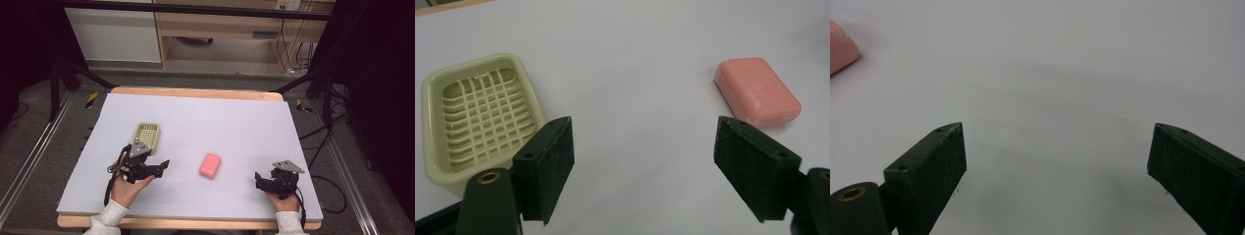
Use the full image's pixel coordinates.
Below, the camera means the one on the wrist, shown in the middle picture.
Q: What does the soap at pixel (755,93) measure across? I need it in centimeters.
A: 5.8 cm.
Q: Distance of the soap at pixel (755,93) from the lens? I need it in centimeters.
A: 19.9 cm.
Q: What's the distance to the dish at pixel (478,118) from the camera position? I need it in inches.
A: 7.3 in.
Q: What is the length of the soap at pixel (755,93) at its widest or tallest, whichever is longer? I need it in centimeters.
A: 8.3 cm.
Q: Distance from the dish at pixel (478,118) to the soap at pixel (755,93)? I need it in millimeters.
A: 255 mm.
